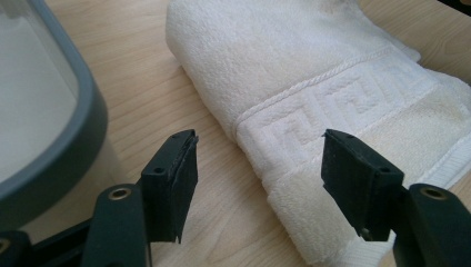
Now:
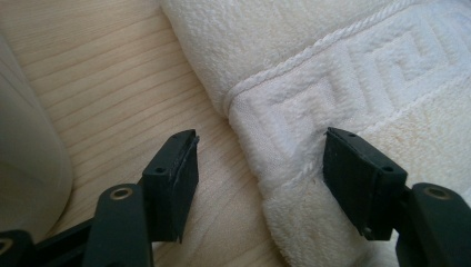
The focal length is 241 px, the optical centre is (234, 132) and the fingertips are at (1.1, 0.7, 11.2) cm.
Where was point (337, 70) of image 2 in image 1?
[307, 105]
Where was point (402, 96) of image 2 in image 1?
[357, 123]
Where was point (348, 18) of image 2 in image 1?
[310, 74]
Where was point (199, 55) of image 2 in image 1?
[213, 101]
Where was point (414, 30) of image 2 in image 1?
[360, 80]
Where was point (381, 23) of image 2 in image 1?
[336, 76]
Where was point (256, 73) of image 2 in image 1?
[250, 108]
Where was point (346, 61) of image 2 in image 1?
[313, 100]
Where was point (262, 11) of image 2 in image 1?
[252, 68]
